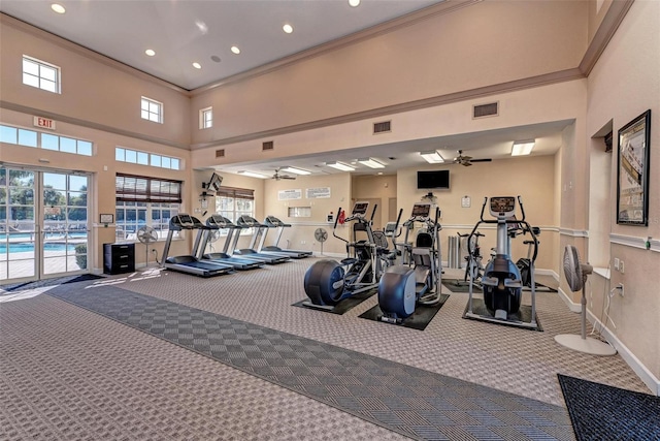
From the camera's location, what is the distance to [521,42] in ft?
16.3

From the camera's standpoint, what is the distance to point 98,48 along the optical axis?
23.4ft

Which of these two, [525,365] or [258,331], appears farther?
[258,331]

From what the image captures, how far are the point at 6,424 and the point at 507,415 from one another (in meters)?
3.39

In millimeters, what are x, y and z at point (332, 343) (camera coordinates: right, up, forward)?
(29, -1364, 3371)

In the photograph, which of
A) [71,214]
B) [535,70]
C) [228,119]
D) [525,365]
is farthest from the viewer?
[228,119]

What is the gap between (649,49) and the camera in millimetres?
2705

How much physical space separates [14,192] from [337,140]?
6.74m

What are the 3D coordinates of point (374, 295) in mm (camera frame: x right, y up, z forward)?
(805, -1351, 5441)

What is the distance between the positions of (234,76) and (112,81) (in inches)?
116

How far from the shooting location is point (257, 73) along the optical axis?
8117 mm

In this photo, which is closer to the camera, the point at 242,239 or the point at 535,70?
the point at 535,70

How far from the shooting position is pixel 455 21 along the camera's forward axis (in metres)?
5.50

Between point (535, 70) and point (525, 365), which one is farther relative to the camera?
point (535, 70)

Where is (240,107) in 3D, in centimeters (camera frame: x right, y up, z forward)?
(-249, 314, 847)

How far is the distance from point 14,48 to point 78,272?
4.77 m

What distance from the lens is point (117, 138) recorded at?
7.71m

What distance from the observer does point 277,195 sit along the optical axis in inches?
478

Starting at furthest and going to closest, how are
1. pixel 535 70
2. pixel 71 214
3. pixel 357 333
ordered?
1. pixel 71 214
2. pixel 535 70
3. pixel 357 333

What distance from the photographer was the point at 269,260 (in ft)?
29.0

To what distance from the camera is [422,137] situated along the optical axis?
19.3 feet

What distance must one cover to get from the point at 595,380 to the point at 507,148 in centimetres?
561

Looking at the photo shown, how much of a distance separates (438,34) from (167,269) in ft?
26.3
